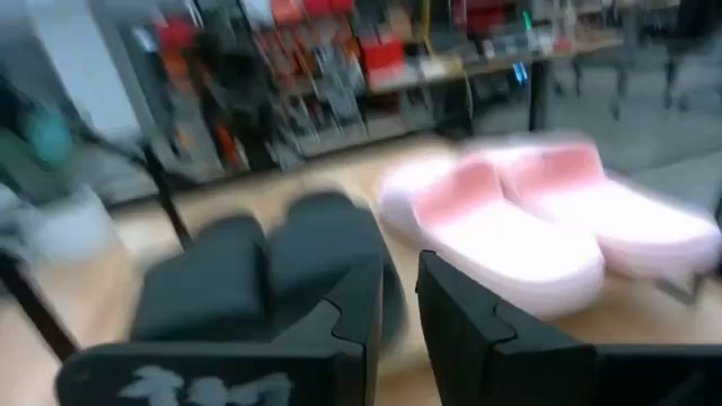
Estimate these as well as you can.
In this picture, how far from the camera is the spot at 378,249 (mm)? Roughly 275 millimeters
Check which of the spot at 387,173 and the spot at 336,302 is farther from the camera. The spot at 387,173
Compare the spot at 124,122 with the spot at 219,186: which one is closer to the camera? The spot at 219,186
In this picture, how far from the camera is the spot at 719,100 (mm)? Roughly 3291 millimeters
